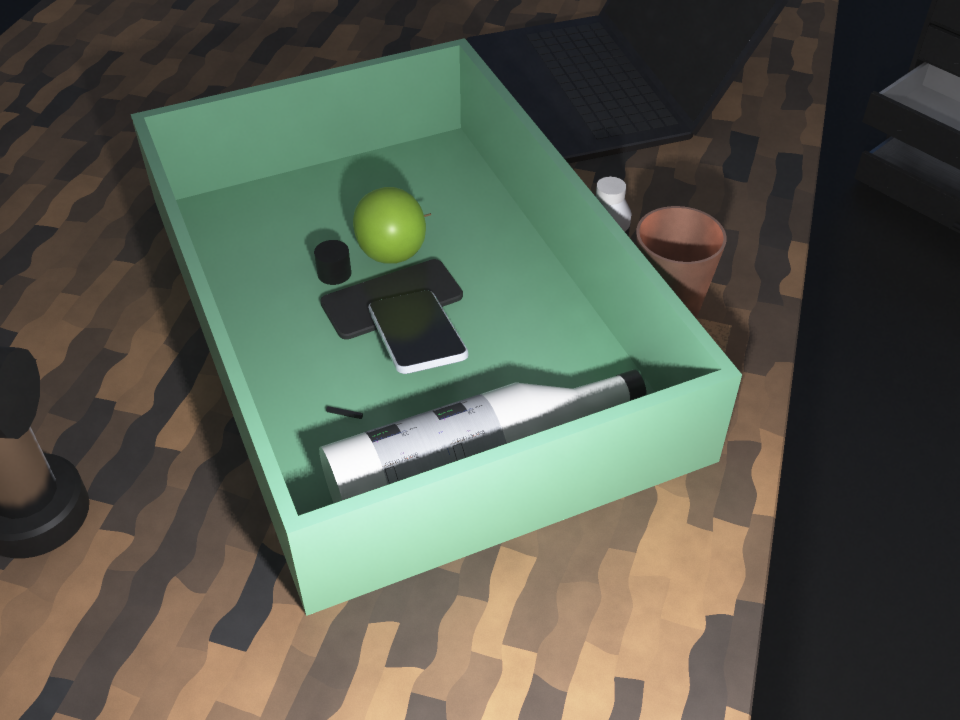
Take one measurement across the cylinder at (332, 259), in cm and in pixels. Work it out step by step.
Actual size ~ 4.9 cm
Opposite edges: (329, 240), (336, 284)
Apparent size = sqrt((336 - 329)**2 + (284 - 240)**2) = 45 px
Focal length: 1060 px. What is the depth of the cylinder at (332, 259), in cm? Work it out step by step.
Distance from the camera = focal length * actual size / apparent size = 1060 * 4.9 / 45 = 115.4 cm
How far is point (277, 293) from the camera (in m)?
1.140
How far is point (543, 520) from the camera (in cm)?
93.0
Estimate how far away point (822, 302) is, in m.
2.139
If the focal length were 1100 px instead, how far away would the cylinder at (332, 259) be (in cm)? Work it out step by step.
Distance from the camera = focal length * actual size / apparent size = 1100 * 4.9 / 45 = 119.8 cm
